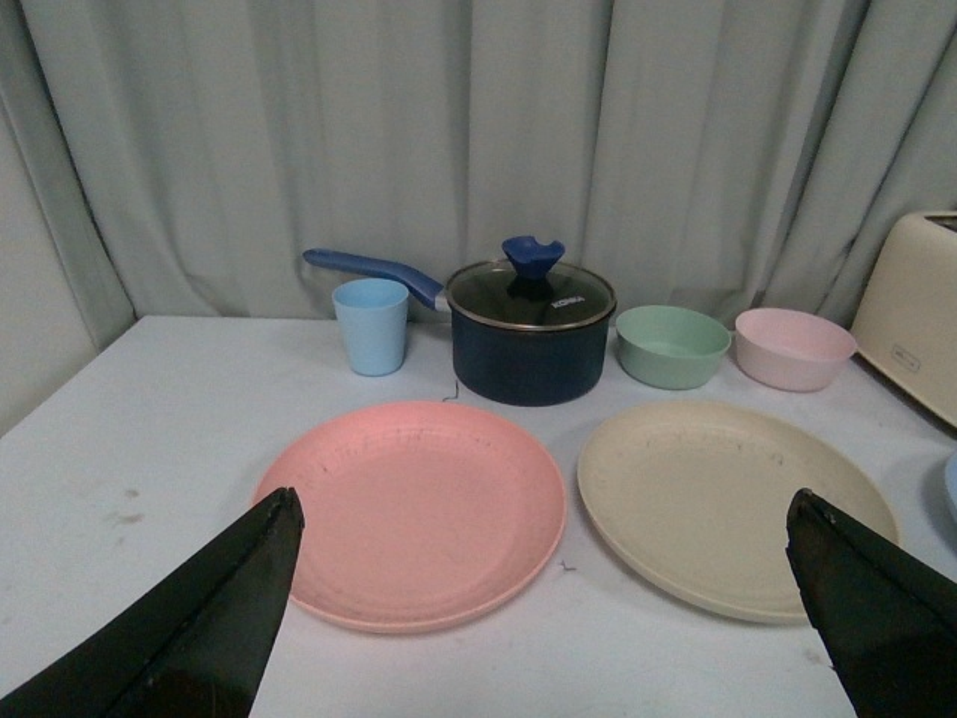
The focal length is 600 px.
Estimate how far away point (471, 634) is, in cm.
36.9
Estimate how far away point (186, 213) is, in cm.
64.4
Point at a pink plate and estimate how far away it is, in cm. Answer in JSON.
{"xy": [434, 500], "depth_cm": 46.1}
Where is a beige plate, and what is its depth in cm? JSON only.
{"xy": [690, 485], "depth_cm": 48.0}
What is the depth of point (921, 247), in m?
0.583
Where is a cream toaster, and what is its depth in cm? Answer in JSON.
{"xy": [905, 322], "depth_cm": 60.0}
